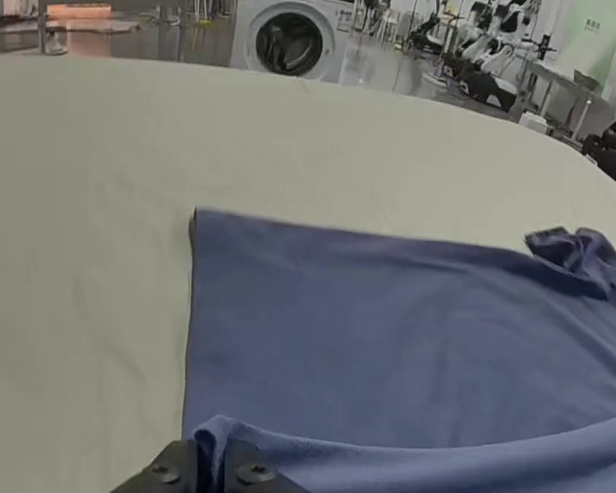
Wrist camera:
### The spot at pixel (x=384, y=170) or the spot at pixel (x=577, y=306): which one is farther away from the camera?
spot at pixel (x=384, y=170)

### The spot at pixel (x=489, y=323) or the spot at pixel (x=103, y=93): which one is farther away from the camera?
spot at pixel (x=103, y=93)

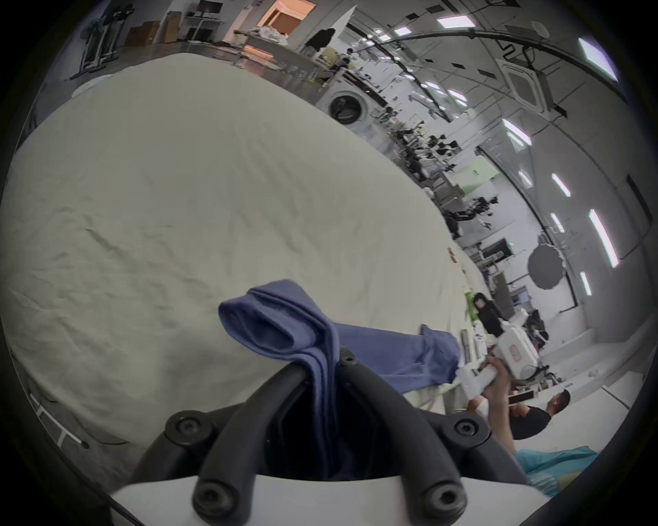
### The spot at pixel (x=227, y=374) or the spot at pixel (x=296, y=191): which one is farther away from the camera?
spot at pixel (x=296, y=191)

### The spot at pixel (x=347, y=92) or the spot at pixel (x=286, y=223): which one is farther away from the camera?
spot at pixel (x=347, y=92)

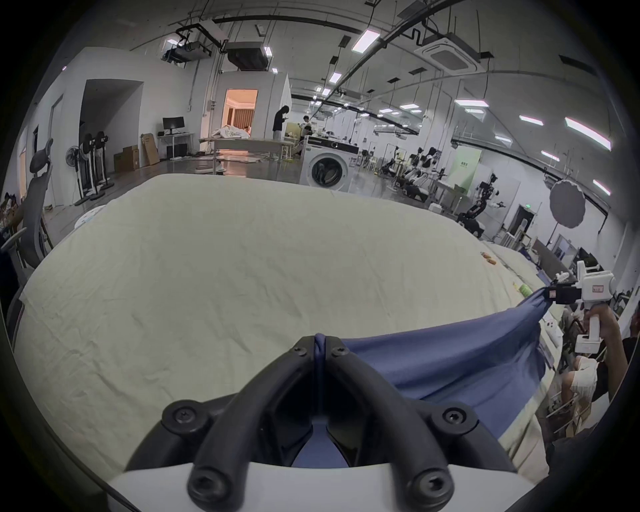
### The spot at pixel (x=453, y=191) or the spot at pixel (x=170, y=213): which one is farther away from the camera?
spot at pixel (x=453, y=191)

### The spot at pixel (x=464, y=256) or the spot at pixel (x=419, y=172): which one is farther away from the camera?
spot at pixel (x=419, y=172)

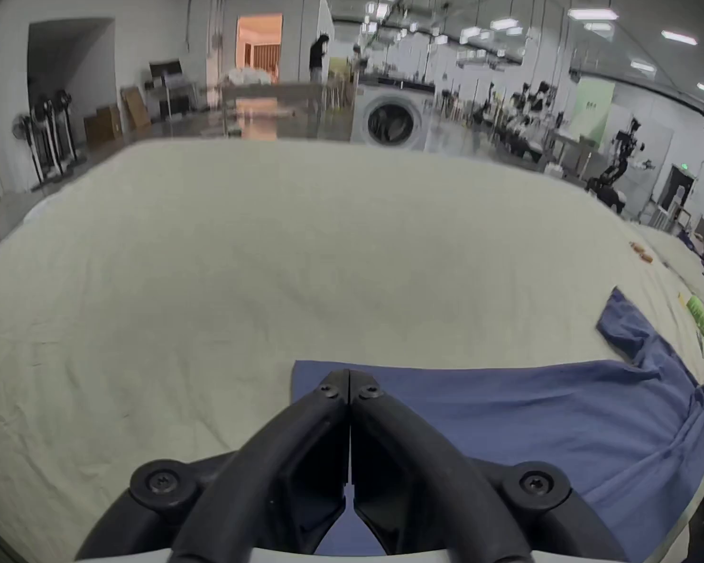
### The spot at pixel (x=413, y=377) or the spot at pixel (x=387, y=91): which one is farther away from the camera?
spot at pixel (x=387, y=91)

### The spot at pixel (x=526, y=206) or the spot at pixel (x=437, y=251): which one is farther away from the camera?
spot at pixel (x=526, y=206)

